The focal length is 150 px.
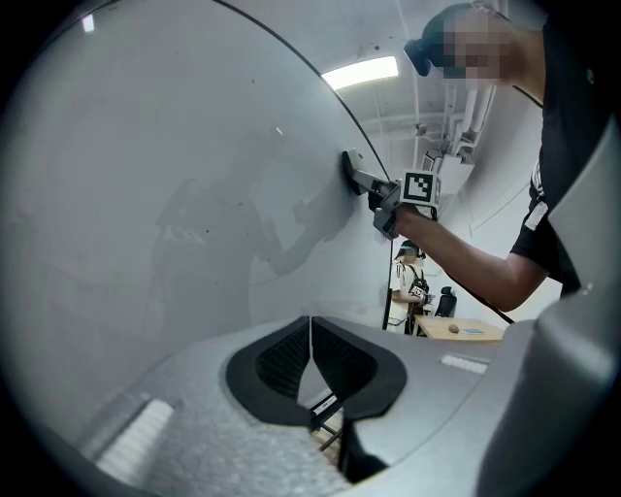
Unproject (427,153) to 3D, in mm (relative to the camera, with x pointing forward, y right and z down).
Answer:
(1763, 1889, -1512)

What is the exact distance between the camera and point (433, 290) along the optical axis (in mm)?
3391

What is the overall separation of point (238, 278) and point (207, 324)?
0.070 metres

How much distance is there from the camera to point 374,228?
0.522 m

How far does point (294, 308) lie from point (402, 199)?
28.3 centimetres

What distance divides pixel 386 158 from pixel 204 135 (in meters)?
3.499

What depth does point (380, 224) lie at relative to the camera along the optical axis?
0.312 meters

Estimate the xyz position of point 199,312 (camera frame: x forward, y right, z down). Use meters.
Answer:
(0.138, -0.129, 0.076)

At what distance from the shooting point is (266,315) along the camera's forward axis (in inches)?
7.93

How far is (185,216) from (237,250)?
0.240 ft

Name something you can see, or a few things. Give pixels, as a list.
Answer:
- board [146,195]

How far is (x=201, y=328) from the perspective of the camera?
0.136m

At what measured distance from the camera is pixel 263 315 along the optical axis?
198 mm

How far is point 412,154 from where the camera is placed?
2.268 metres

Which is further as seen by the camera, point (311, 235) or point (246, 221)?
point (311, 235)

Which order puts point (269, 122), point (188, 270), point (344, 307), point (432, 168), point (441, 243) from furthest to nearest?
point (432, 168) > point (344, 307) > point (441, 243) > point (269, 122) > point (188, 270)

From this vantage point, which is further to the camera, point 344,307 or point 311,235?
point 344,307

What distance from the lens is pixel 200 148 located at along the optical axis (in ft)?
0.440
